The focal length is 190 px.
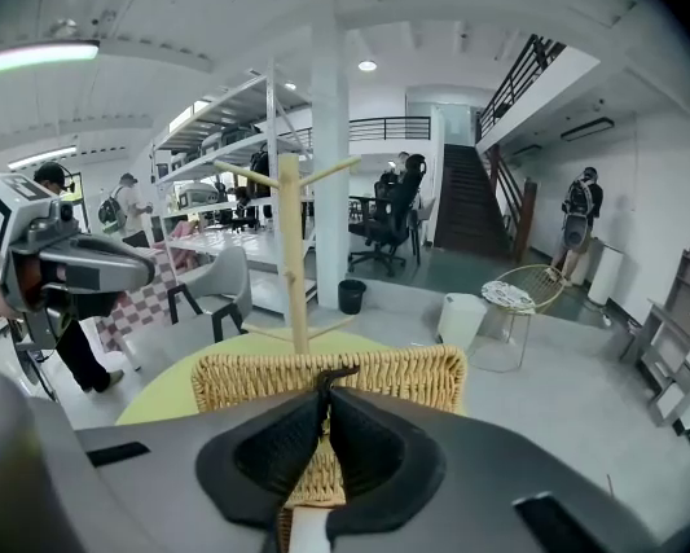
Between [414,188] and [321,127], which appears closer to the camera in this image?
[321,127]

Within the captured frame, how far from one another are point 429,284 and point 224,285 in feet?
5.514

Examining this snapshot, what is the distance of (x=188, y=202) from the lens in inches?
60.76

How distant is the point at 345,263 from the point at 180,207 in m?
1.875

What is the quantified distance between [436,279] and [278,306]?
5.094 ft

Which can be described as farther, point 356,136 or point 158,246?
point 356,136

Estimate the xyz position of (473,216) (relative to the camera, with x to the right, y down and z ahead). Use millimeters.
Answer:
(2461, -1159, 3392)

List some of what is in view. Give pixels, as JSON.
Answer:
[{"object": "wicker lid", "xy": [361, 376]}]

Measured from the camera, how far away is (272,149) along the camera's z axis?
1.079m

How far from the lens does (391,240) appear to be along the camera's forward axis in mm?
1859

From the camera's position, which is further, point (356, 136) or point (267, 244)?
point (356, 136)

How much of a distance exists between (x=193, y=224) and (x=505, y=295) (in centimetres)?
387.7

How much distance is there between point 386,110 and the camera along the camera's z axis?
17.732ft

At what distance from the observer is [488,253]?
114.17 inches

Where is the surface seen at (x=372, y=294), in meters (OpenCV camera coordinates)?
(0.264, 0.174, 1.887)

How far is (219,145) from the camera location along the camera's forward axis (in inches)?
53.13

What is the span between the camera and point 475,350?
1357 millimetres

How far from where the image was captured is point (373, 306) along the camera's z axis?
6.324ft
